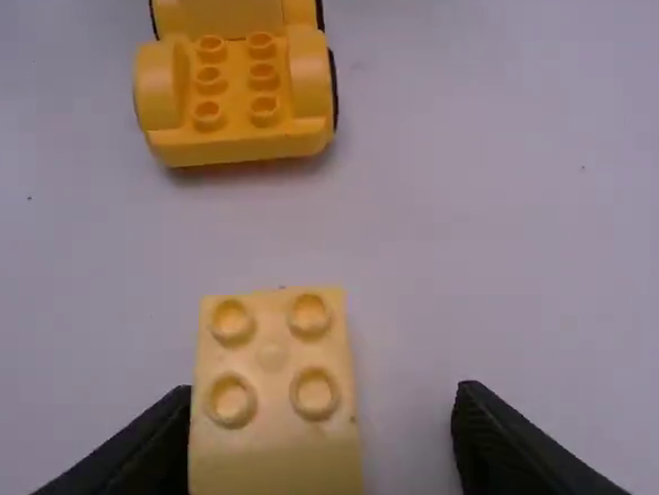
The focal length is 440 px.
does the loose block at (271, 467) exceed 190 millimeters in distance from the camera no
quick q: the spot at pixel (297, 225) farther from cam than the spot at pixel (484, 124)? no
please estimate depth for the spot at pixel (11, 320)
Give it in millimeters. approx. 116 millimeters
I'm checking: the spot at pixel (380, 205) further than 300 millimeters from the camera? no
